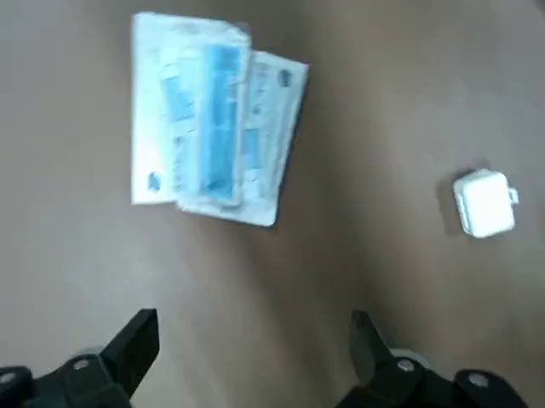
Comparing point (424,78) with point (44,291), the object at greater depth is point (424,78).
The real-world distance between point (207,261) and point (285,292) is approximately 14cm.
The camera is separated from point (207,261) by 50cm.
